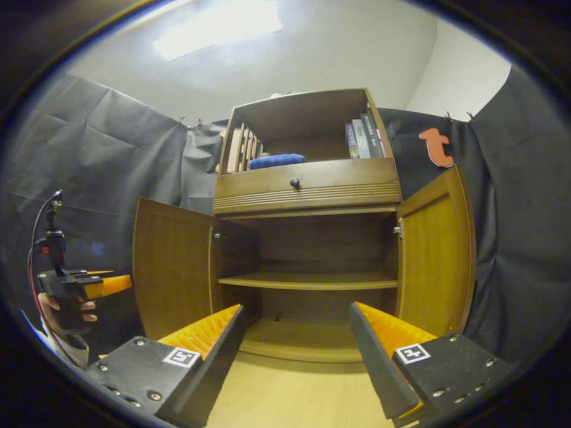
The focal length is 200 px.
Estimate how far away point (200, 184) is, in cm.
105.4
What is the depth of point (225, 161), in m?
0.72
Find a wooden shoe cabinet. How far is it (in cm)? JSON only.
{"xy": [307, 189], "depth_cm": 56.8}
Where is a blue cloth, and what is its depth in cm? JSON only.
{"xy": [275, 161], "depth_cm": 64.0}
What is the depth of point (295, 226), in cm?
96.3
